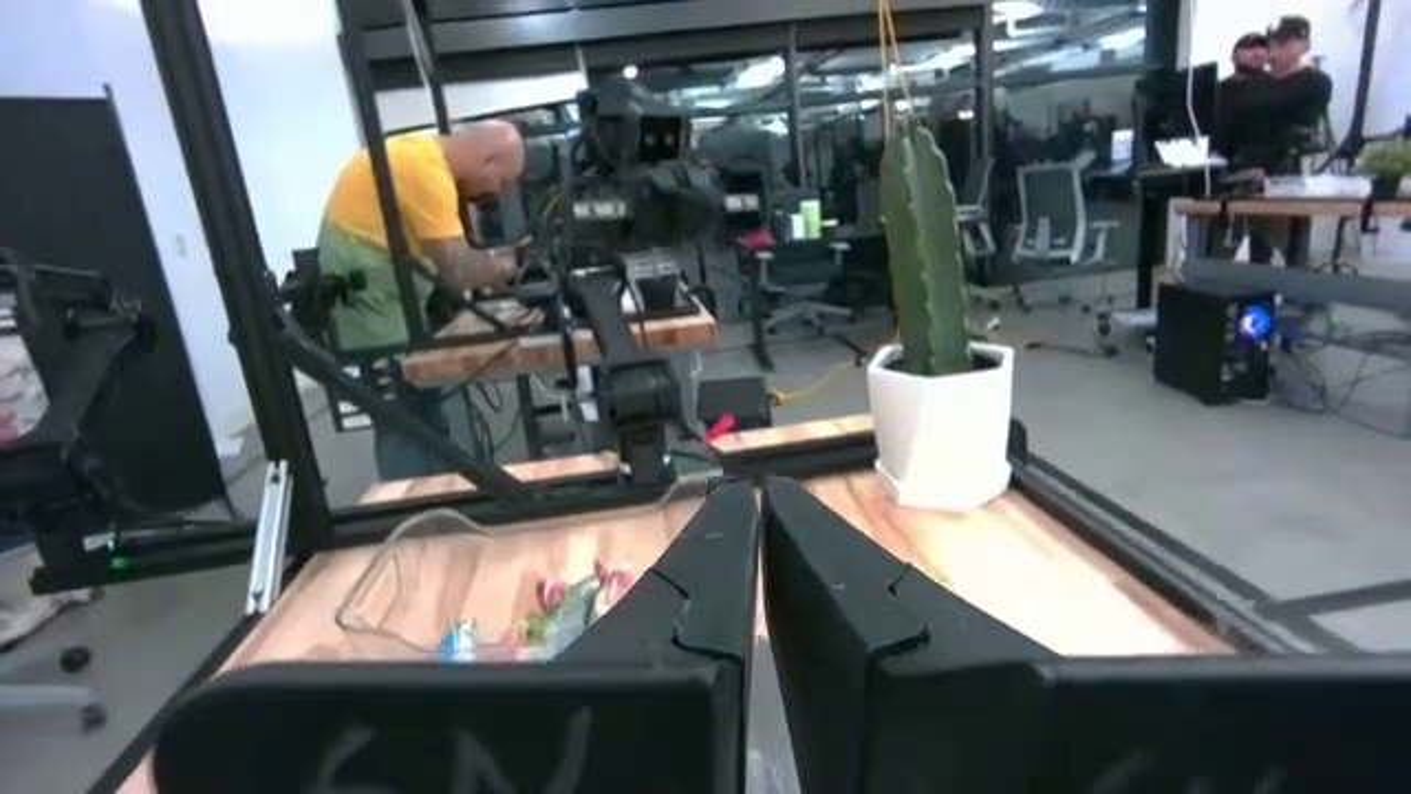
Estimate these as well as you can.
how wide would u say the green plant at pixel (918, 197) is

6.3 cm.

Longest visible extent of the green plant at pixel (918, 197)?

23.4 cm.

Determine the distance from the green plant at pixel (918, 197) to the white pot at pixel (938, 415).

19.8 cm.

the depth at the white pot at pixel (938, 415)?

66.1 cm.

